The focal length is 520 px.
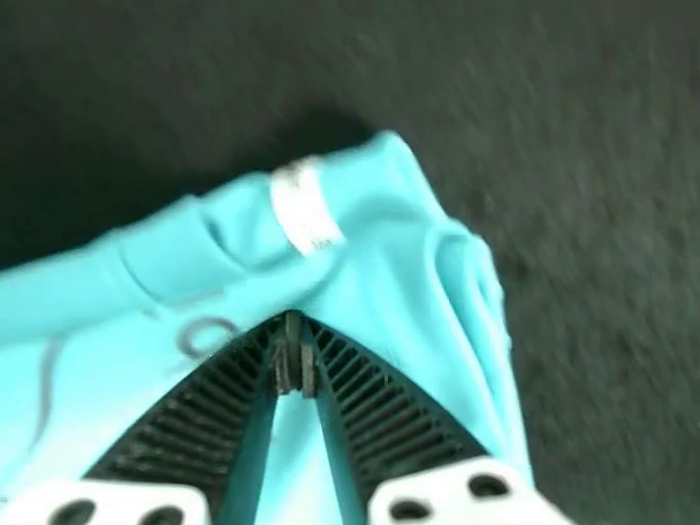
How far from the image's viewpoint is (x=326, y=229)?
0.454 ft

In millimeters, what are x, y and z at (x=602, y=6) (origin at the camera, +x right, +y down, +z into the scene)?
(71, -72, 147)

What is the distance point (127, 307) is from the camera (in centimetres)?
14.8

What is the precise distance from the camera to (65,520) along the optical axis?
2.79 inches

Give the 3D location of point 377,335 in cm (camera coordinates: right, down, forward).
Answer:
(0.7, 1.9, 13.7)

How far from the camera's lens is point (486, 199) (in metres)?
0.157

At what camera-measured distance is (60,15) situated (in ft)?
0.521

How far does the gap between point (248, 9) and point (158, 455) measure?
12.5 centimetres

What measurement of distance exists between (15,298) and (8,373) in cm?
2.1

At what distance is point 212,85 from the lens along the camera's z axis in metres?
0.155

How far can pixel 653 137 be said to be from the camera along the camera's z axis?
15.0 centimetres

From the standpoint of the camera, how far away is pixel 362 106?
154 millimetres

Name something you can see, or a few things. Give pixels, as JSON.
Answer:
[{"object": "teal shirt", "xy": [380, 241]}, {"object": "white tag", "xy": [301, 211]}]

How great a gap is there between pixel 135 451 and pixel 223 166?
9.4 centimetres
